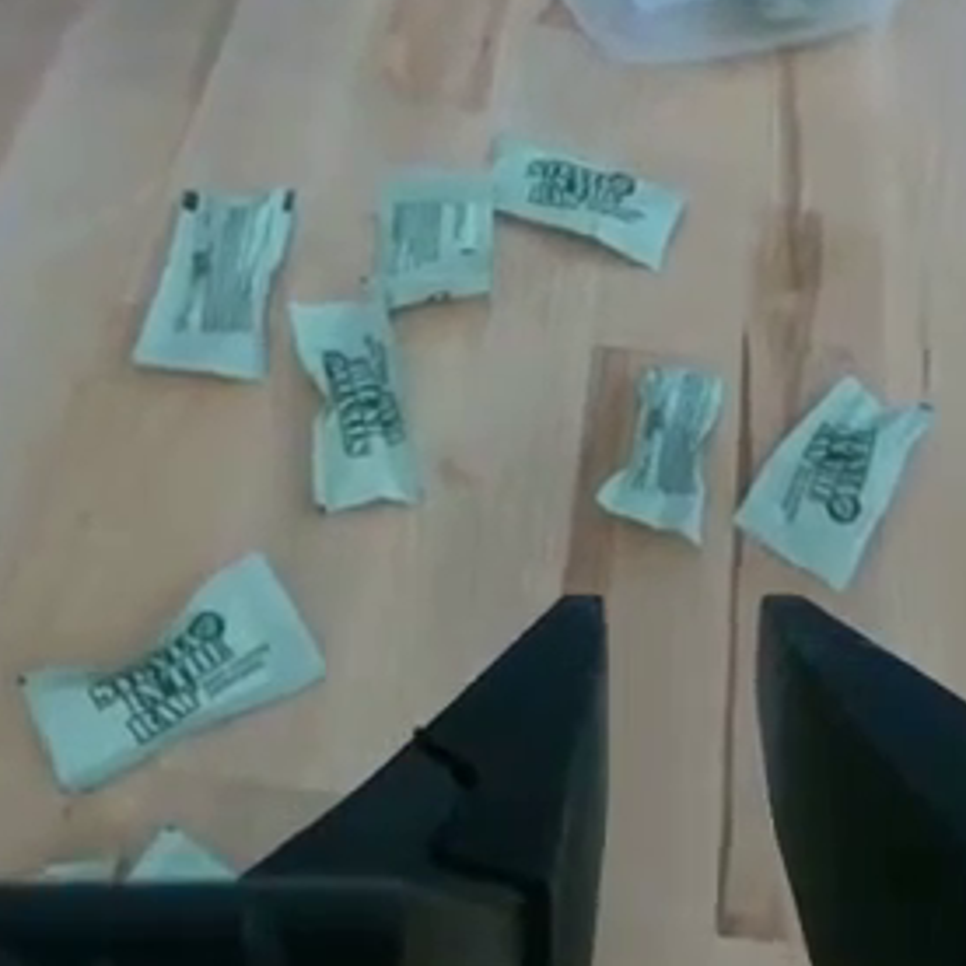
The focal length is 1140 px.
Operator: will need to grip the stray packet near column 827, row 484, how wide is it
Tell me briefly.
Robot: Best guess: 3.2 cm.
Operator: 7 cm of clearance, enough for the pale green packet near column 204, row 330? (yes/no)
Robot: yes
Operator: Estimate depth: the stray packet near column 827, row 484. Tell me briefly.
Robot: About 30.8 cm.
